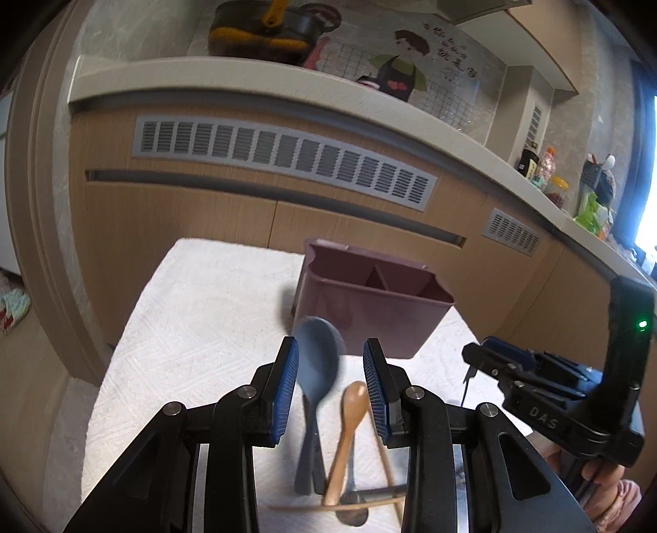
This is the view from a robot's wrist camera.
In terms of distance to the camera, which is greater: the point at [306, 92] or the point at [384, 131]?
point at [384, 131]
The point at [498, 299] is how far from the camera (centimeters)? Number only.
70.5
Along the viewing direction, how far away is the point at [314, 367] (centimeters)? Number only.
15.5
